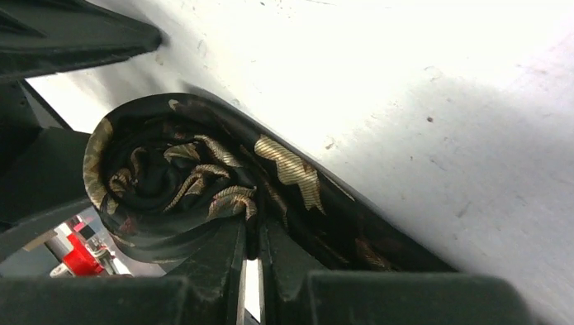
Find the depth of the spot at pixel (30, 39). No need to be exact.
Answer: 11 cm
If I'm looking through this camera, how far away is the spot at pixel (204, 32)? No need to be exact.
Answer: 11 cm
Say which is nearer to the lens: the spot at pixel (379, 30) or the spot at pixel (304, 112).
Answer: the spot at pixel (379, 30)
